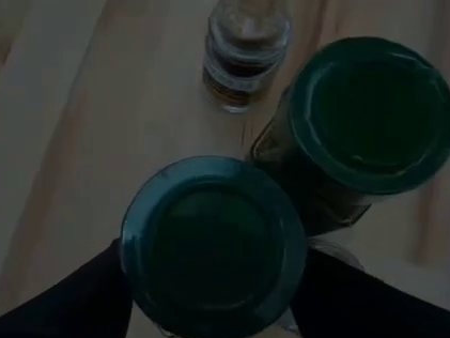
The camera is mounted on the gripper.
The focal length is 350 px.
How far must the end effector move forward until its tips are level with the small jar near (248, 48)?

Projected onto the approach axis, the distance from the fingertips to the small jar near (248, 48) comes to 7.3 cm.

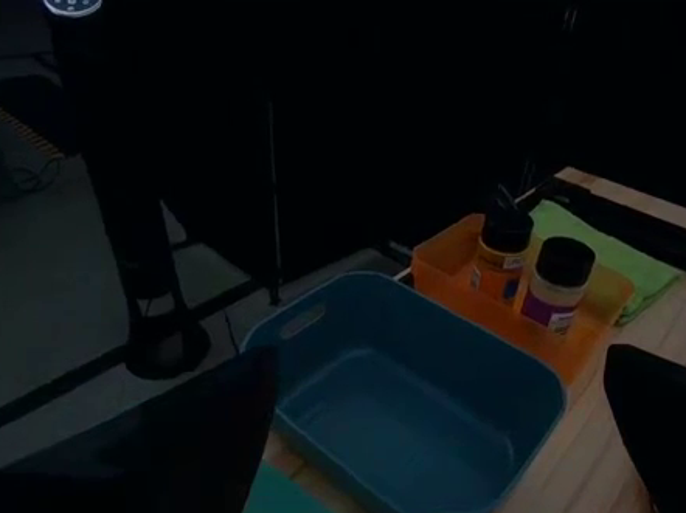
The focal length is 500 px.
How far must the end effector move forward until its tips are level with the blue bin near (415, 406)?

Projected onto the approach axis, the distance from the fingertips to the blue bin near (415, 406) comes to 26.2 cm.

